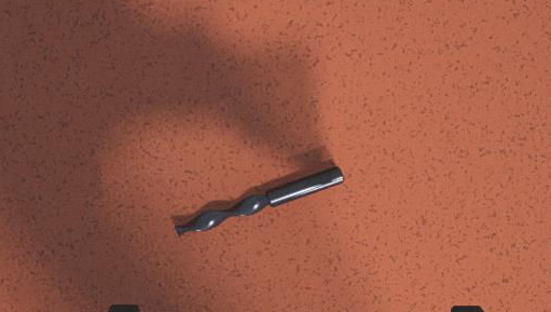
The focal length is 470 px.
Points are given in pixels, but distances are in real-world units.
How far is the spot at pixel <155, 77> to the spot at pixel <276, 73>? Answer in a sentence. The Euclidean distance from the spot at pixel <155, 77> to the spot at pixel <276, 73> measures 4.9 centimetres.
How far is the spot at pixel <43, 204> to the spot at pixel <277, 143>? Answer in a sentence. The Euclidean distance from the spot at pixel <43, 204> to the spot at pixel <277, 143> measures 9.9 centimetres.
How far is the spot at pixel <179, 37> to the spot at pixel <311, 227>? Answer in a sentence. The Euclidean distance from the spot at pixel <179, 37> to the spot at pixel <311, 227> measures 9.7 centimetres.
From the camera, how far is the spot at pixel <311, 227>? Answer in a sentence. The camera is separated from the spot at pixel <311, 227> by 20.6 centimetres.
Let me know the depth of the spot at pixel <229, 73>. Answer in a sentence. The distance from the camera to the spot at pixel <229, 73> is 19.1 centimetres.
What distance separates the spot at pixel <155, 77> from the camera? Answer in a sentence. The camera sees the spot at pixel <155, 77> at a depth of 18.7 centimetres.
